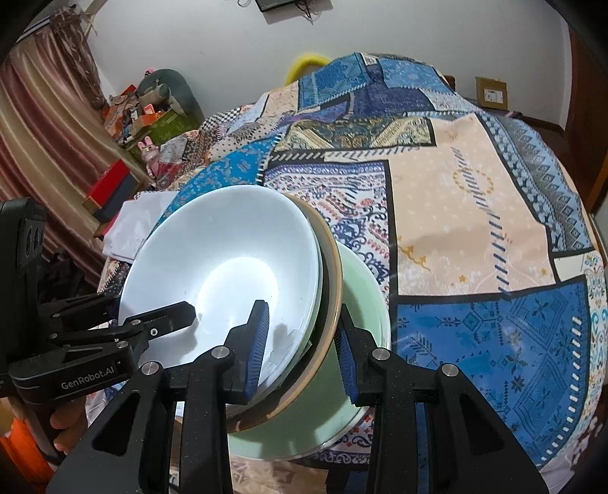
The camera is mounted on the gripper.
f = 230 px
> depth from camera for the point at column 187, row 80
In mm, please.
It's about 1279 mm away.
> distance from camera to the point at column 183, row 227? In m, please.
0.162 m.
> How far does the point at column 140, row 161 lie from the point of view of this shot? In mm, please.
Around 1407 mm.
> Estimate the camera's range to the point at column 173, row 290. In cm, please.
Close to 16.2 cm.
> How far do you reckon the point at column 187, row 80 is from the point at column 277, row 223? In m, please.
Around 1.899 m.
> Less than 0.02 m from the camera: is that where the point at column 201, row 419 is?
no
